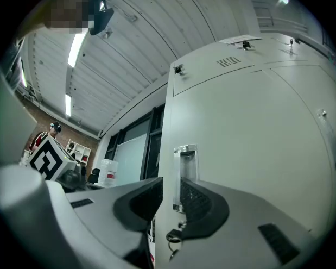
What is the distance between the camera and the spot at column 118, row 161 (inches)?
83.3
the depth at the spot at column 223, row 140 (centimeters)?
10.9
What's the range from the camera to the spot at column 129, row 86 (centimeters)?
166.7
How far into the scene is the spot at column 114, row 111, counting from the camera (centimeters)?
237.5
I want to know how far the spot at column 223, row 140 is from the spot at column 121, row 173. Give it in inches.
87.4
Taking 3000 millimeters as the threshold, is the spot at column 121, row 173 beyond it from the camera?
No.
